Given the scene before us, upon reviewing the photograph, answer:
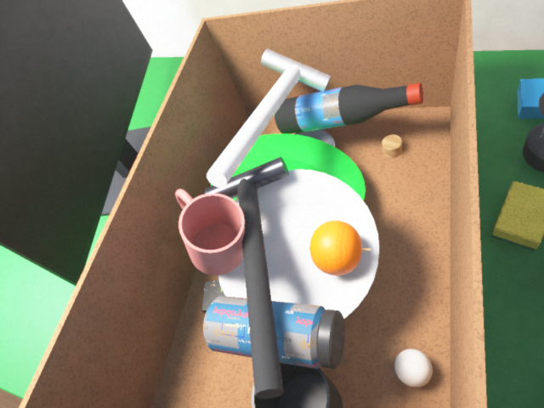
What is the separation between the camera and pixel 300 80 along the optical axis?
63.6 cm

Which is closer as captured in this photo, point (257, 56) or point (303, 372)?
point (303, 372)

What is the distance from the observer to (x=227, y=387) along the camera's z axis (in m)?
0.555

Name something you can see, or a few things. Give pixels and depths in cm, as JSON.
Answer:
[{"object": "cylinder", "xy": [392, 146], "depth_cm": 66.2}, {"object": "jar", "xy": [293, 327], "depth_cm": 40.0}]

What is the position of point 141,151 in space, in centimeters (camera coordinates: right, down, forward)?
(-17.2, -6.9, 53.1)

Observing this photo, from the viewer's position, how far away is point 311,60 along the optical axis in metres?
0.685

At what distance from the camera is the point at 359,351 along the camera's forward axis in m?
0.533

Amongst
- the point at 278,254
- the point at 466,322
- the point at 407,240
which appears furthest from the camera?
the point at 407,240

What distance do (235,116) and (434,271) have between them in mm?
455

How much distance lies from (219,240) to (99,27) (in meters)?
0.503

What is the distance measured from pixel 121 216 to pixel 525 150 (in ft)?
1.909

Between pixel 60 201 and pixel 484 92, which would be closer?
pixel 60 201

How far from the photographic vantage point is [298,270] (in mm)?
503

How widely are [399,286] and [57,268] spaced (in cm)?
49.3

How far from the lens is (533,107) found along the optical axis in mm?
632

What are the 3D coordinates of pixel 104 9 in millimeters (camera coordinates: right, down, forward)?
(-318, -368, 764)

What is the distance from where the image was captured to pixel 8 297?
29.63 inches

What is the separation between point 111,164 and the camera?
2.416 feet
